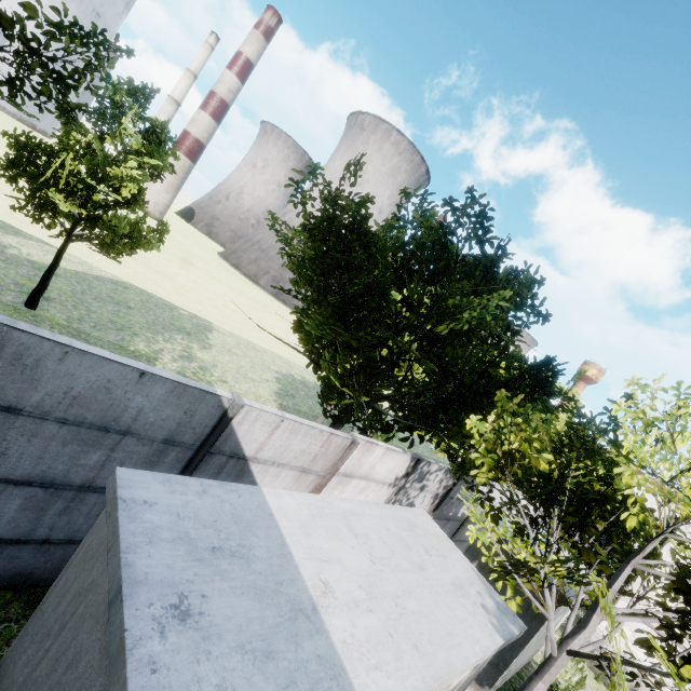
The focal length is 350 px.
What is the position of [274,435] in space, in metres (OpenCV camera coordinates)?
(-1.19, 1.52, 5.82)

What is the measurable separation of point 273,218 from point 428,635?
33.7 feet

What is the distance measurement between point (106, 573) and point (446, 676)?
10.3ft

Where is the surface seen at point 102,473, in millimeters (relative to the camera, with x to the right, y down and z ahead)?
(-3215, 1690, 4562)

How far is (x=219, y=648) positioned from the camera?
2.21 metres

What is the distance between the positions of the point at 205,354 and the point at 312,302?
32.7 ft

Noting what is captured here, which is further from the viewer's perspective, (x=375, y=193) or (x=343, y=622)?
(x=375, y=193)

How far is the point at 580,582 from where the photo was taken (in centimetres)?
557

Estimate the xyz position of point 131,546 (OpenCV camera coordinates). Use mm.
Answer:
(-1507, 1416, 2430)

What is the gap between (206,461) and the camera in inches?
211

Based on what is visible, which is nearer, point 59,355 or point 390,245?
point 59,355

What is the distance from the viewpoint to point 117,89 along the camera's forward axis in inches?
275

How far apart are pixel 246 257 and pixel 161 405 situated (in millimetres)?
73187

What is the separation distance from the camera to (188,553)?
2.67 m

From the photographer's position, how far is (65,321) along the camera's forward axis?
11.7m

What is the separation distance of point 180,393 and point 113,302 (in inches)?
560

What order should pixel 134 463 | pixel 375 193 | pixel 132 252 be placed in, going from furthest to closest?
pixel 375 193 > pixel 132 252 > pixel 134 463

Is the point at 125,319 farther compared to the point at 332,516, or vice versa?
the point at 125,319

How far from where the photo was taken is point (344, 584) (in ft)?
11.4

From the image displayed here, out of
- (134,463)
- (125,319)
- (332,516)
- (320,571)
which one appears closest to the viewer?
(320,571)

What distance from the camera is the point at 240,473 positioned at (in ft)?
19.2

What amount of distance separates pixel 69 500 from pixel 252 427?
245 centimetres

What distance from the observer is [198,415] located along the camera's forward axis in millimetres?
4879
